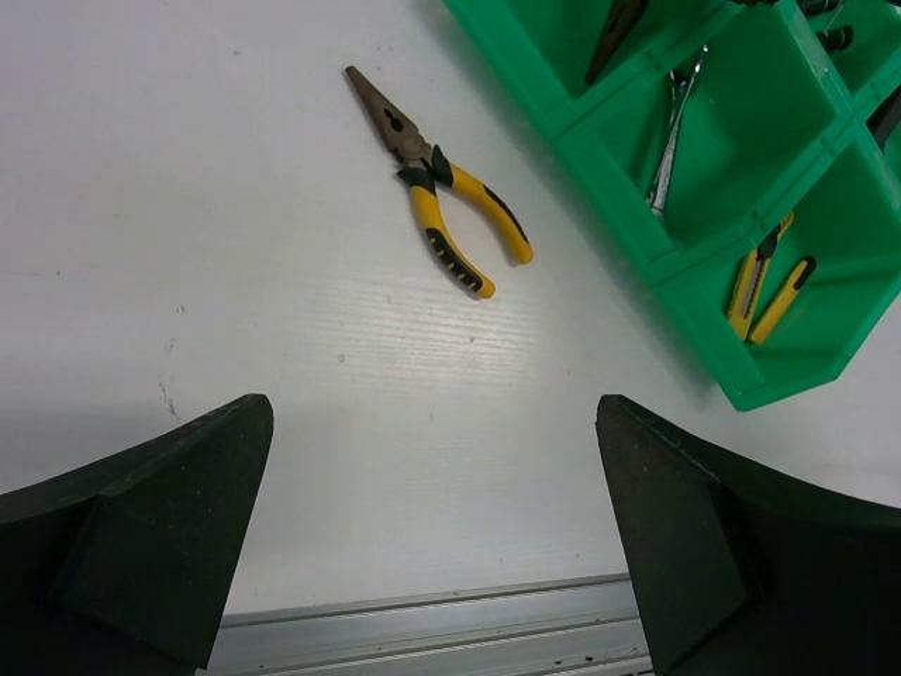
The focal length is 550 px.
Question: How far in front of the tool tip does the yellow-handled pliers seen at [427, 209] sit along the tool axis, ignoring sideways offset?
(A) 0.281 m (B) 0.140 m (C) 0.399 m (D) 0.198 m
Answer: (D) 0.198 m

Question: How far in front of the tool tip does the yellow utility knife seen at [749, 289] sit along the tool axis, ignoring sideways offset?
(A) 0.556 m (B) 0.872 m (C) 0.226 m (D) 0.354 m
Answer: (C) 0.226 m

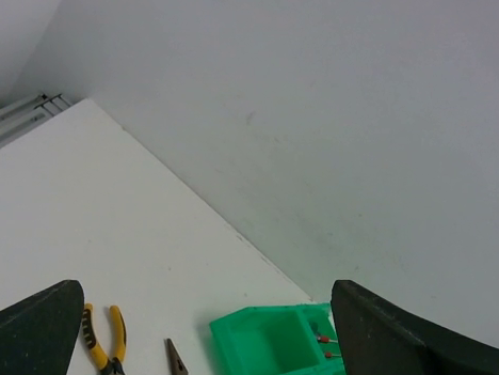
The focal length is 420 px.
Question: How far in front of the tool tip does the pliers seen at [108, 366] sit along the tool axis, ignoring sideways offset?
(A) 0.170 m (B) 0.117 m
Answer: (B) 0.117 m

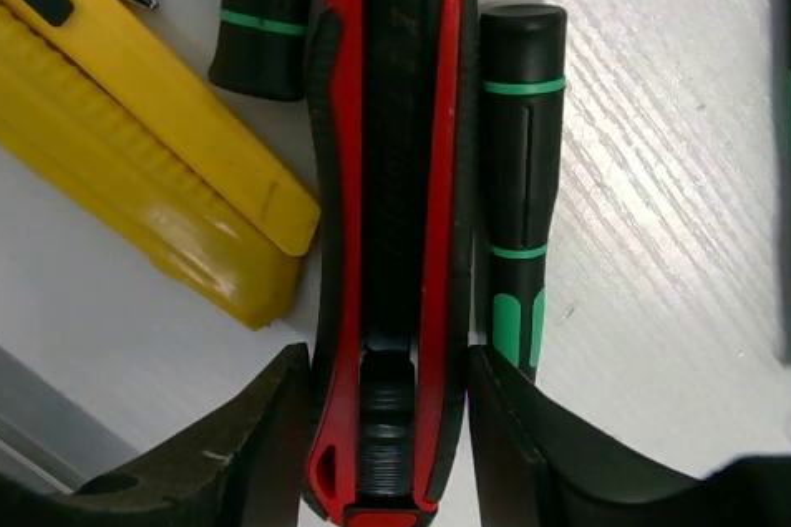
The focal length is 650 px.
Question: How far in front of the tool tip does the red-and-black cutter seen at [390, 154] sit along the tool axis, ignoring sideways offset, in m?
Answer: 0.015 m

